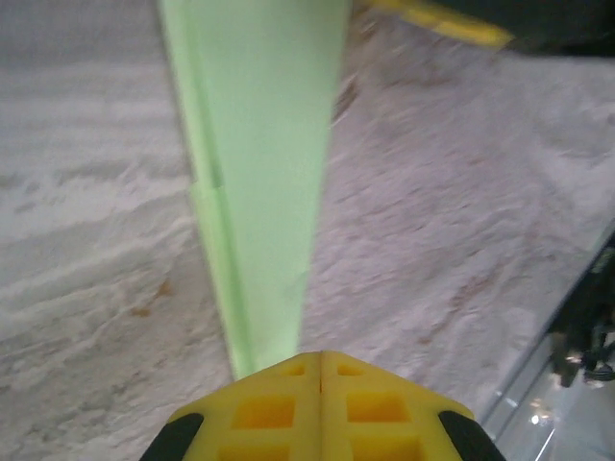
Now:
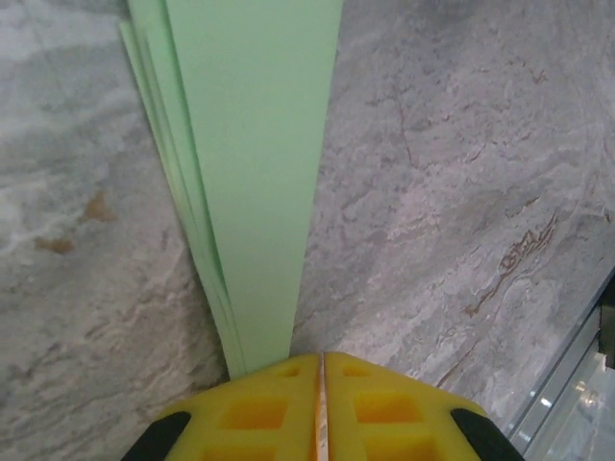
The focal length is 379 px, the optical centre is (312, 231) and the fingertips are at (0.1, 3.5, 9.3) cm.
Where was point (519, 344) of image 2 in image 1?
[470, 367]
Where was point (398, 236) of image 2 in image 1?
[360, 290]
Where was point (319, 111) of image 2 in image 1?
[302, 212]
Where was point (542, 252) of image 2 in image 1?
[488, 291]
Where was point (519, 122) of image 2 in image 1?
[459, 195]
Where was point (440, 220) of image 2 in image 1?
[395, 275]
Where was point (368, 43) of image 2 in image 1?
[336, 162]
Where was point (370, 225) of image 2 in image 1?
[339, 283]
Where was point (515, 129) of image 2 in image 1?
[456, 200]
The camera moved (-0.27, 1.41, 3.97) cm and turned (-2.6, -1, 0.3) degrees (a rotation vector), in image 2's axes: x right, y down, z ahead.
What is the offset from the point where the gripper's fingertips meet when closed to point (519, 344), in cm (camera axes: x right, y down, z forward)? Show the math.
Same point in image 1: (470, 367)
Lens distortion: small
Without the rotation = (470, 367) rotated by (2.6, 1, -0.3) degrees = (476, 348)
Parallax in x = 476 - 519 = -43 px
Pixels from centre = 476 - 312 = 164 px
Depth = (focal length * move right - pixels from centre * move ahead) / parallax = (379 * (-0.27) - 164 * 3.97) / (-43) = (-102.33 - 651.08) / (-43) = -753.41 / (-43) = 17.5 cm
Right of the camera ≈ 9.7 cm
Down from the camera ≈ 5.3 cm
Offset = (right, down, depth) - fingertips = (9.7, 5.3, 17.5) - (0.1, 3.5, 9.3) = (9.6, 1.8, 8.2) cm
Between the fingers? no
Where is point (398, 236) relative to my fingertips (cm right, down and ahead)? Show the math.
Same point in image 1: (360, 290)
Lens distortion: small
Without the rotation = (360, 290) rotated by (2.6, 1, -0.3) degrees = (367, 272)
Parallax in y = 272 - 236 = 36 px
Pixels from centre = 272 - 231 = 41 px
Depth = (focal length * move down - pixels from centre * move ahead) / parallax = (379 * 1.41 - 41 * 3.97) / 36 = (534.39 - 162.77) / 36 = 371.62 / 36 = 10.3 cm
Right of the camera = (x - centre x) * depth / focal length = (398 - 312) * 10.3 / 379 = 2.3 cm
Down from the camera = (y - centre y) * depth / focal length = (236 - 231) * 10.3 / 379 = 0.1 cm
Offset = (right, down, depth) - fingertips = (2.3, 0.1, 10.3) - (0.1, 3.5, 9.3) = (2.2, -3.4, 1.0) cm
Between the fingers? no
